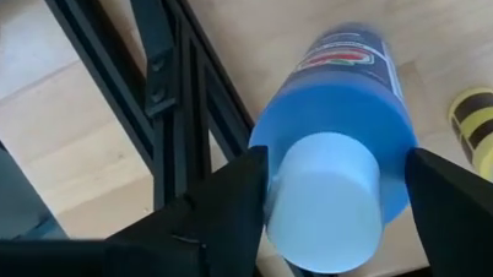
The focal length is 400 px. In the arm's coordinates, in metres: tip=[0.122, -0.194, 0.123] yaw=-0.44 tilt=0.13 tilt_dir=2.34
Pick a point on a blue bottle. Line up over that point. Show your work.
Blue bottle: pixel (340, 132)
Spot straight below the gripper: (337, 163)
Offset right in the picture ≈ 0.000 m
Offset up in the picture ≈ 0.009 m
Picture right, in the arm's axes = (cos(yaw), sin(yaw)) = (cos(-0.44), sin(-0.44)) = (0.905, -0.426)
Picture up, in the arm's axes = (-sin(yaw), cos(yaw)) = (0.426, 0.905)
Move = offset right × picture right + offset up × picture up = 0.000 × (0.905, -0.426) + 0.009 × (0.426, 0.905) = (0.004, 0.008) m
Goal = tip + move = (0.122, -0.194) + (0.004, 0.008) = (0.126, -0.186) m
Length of the move = √(0.004² + 0.008²) = 0.009 m
Lined up before the move (within 0.02 m)? 0.009 < 0.02, so yes
